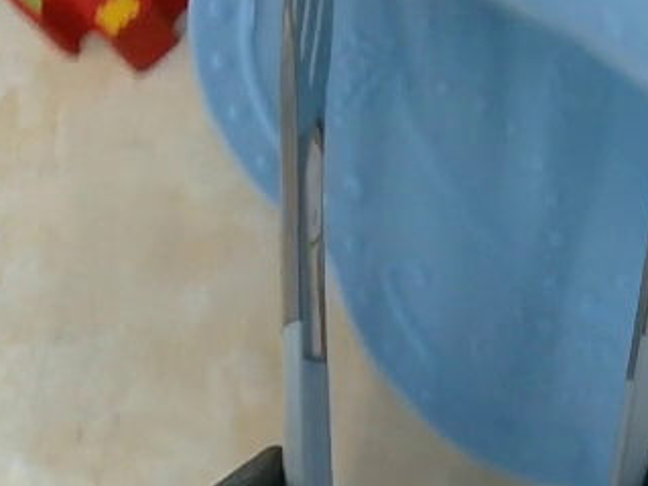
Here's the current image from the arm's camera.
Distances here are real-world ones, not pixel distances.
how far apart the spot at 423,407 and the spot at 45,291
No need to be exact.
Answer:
around 10 cm
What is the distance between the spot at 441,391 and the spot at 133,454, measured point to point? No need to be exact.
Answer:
around 7 cm
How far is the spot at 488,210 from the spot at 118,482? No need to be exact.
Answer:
around 10 cm
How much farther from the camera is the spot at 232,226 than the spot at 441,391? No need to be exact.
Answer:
around 4 cm
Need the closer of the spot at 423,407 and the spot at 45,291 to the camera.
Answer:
the spot at 423,407
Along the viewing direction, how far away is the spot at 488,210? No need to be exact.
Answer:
around 20 cm
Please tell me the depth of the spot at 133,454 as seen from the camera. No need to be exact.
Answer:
around 21 cm
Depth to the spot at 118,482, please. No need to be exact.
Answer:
around 20 cm
